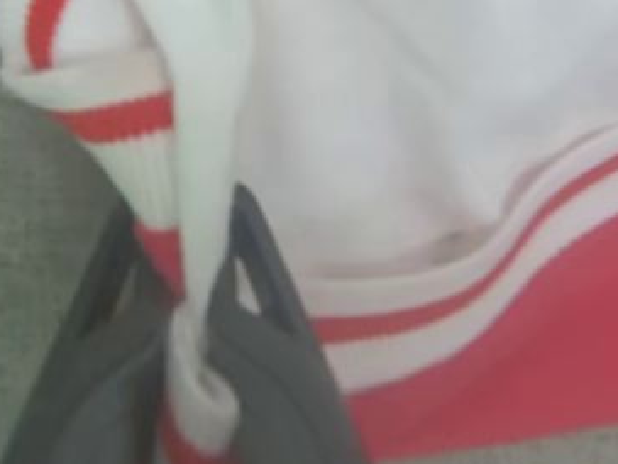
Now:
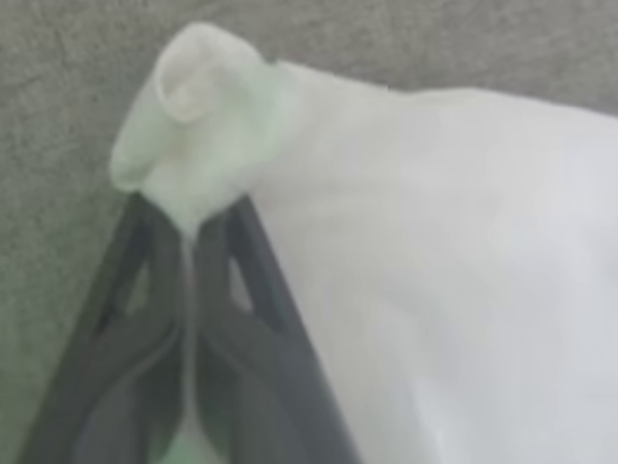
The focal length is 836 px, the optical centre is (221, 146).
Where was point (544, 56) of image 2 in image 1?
out of view
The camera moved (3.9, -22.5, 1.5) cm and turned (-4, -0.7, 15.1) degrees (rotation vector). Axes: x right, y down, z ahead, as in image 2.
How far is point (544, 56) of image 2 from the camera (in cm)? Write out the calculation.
Match in image 1: out of view, so can't triangulate
Depth ~ 13.9 cm
